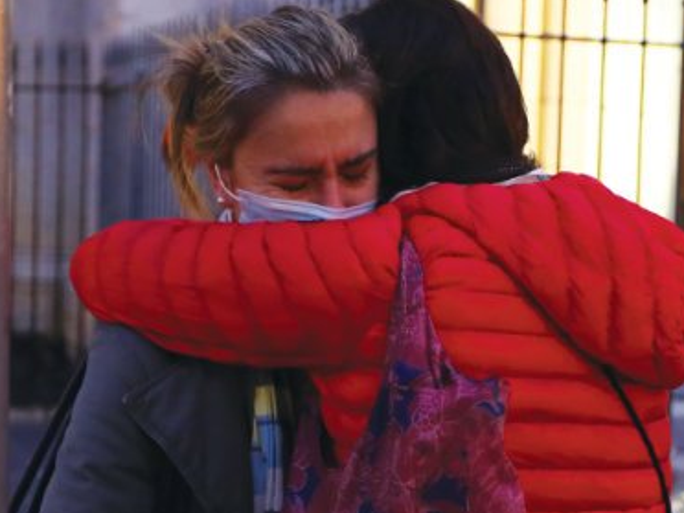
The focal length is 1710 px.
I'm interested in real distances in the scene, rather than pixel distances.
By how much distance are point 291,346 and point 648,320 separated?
36cm

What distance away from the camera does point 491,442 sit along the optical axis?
1597 mm

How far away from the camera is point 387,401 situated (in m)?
1.63

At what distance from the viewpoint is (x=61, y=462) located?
1.78 meters

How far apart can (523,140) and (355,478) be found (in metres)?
0.50

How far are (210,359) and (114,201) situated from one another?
9.49 m

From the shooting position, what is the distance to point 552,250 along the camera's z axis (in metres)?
1.69

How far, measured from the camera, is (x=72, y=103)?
46.0ft

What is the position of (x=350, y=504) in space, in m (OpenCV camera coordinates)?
(0.01, 0.24, 1.63)

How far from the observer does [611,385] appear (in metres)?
1.76

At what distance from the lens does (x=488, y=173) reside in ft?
6.13

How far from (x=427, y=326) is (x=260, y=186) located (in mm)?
296

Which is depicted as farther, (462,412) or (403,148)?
(403,148)

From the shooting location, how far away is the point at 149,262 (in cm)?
170

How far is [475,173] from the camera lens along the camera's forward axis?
187 cm

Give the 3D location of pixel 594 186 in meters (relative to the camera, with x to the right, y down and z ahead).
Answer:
(0.26, -0.07, 1.81)

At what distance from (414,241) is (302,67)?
9.4 inches

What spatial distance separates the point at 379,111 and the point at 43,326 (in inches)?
450

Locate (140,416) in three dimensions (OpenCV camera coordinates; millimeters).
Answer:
(-205, 162, 1730)
